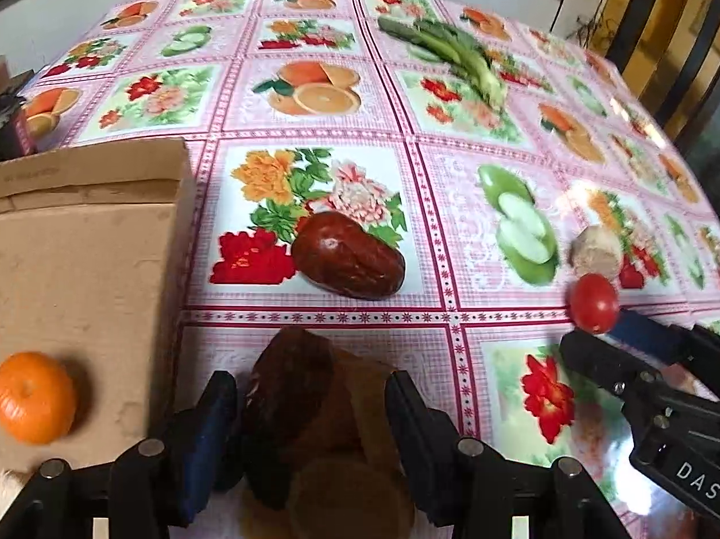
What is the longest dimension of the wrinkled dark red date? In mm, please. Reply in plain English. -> Estimated 46 millimeters.
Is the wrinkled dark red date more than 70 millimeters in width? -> No.
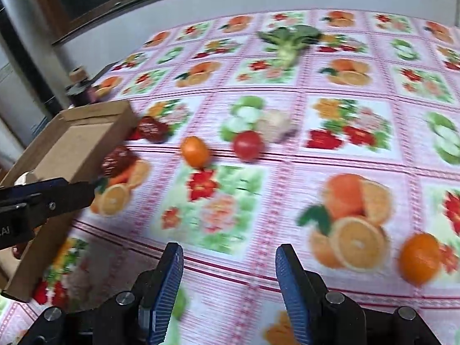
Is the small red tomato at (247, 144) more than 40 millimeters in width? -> No.
